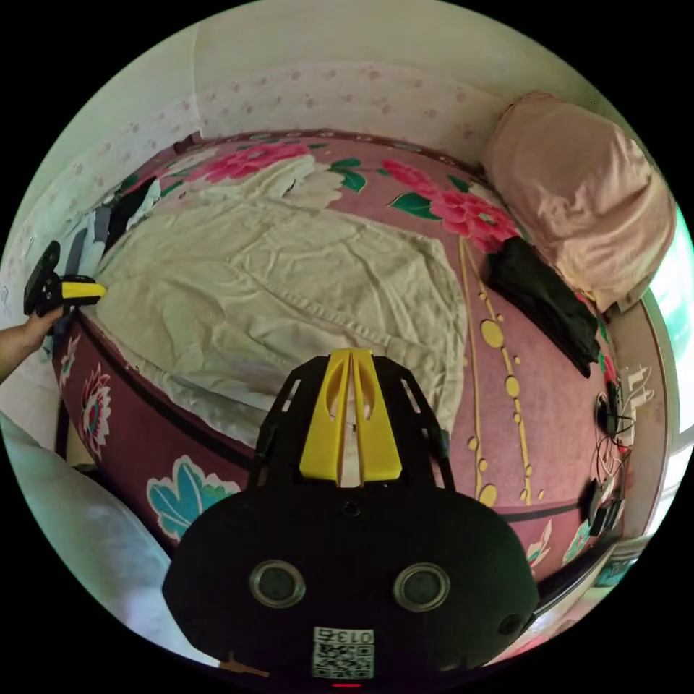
Point (387, 325) is less than 20 inches from camera, true? Yes or no?
Answer: Yes.
When you look at this picture and think about how far things are from the camera, which would you say is nearer, point (454, 361) or point (212, 215)?
Answer: Point (454, 361).
Measure point (194, 358) to point (454, 361), straight line.
Answer: 15.4 inches.
Is point (445, 257) nearer the camera than point (213, 294), or is it the reverse?
Answer: Point (213, 294).
Checking: how far is point (213, 294) from point (212, 215)?
Answer: 12.2 inches.
What is the direct line distance between point (445, 257) and point (387, 325)?
Answer: 9.0 inches.
How far does the camera sit from point (194, 358)?
Answer: 9.7 inches.
